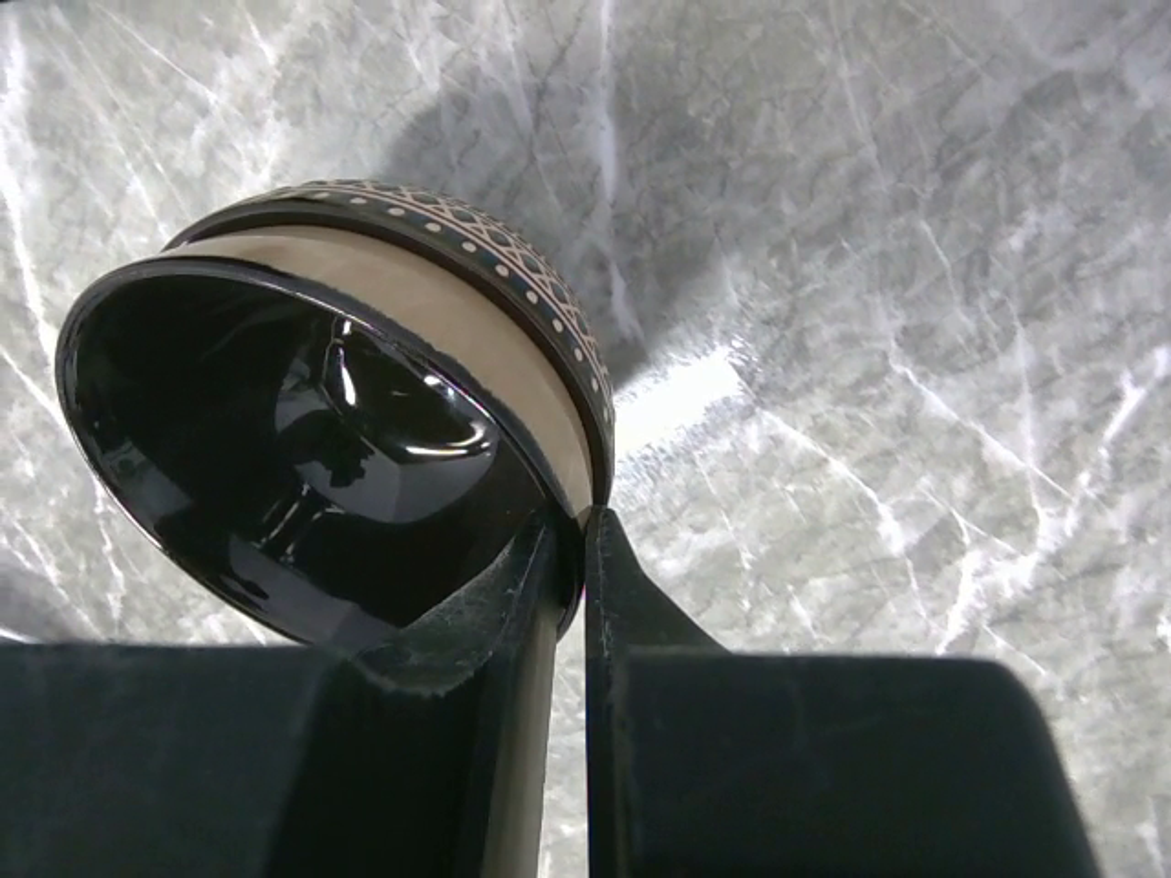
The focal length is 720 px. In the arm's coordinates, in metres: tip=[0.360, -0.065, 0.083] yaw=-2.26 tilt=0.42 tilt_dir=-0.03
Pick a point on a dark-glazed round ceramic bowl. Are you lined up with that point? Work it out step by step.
Dark-glazed round ceramic bowl: pixel (332, 397)
Where the gripper would land: (649, 376)
Gap right in the picture ~ -0.072 m
Gap up in the picture ~ 0.007 m, ignoring height (the point only appears below the landing spot because of the viewpoint)
Picture right, in the arm's axes = (cos(yaw), sin(yaw)) = (cos(-2.26), sin(-2.26)) = (-0.636, -0.772)
Picture up, in the arm's axes = (-sin(yaw), cos(yaw)) = (0.772, -0.636)
Move = gap right * picture right + gap up * picture up = -0.072 * (-0.636, -0.772) + 0.007 * (0.772, -0.636) = (0.051, 0.051) m
New position = tip + move = (0.360, -0.065) + (0.051, 0.051) = (0.411, -0.014) m
Distance to move = sqrt(0.051**2 + 0.051**2) = 0.072 m
Lined up (within 0.02 m)? 0.072 >= 0.02, so no
